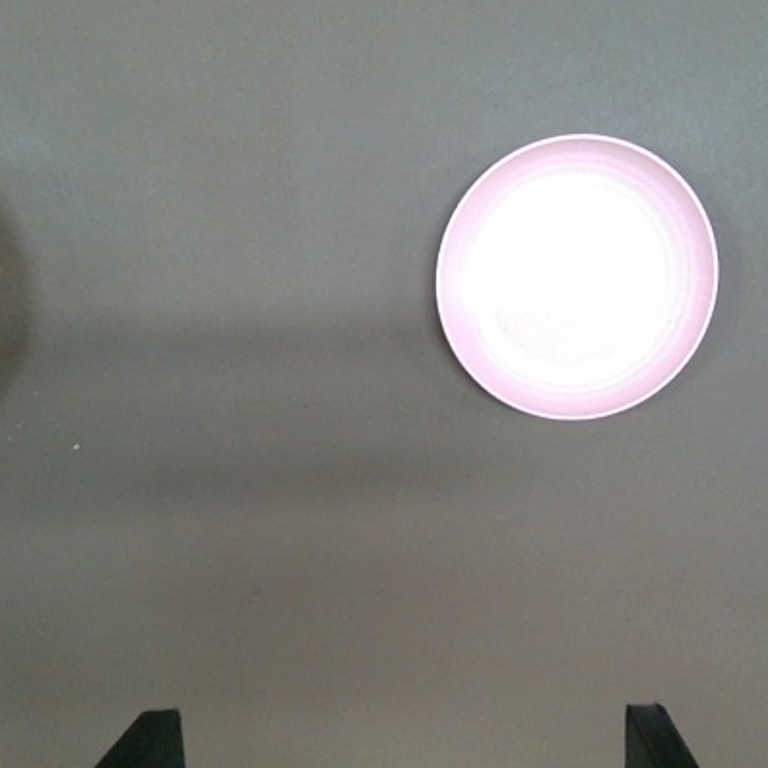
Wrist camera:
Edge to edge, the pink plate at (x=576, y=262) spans 19.9 cm.
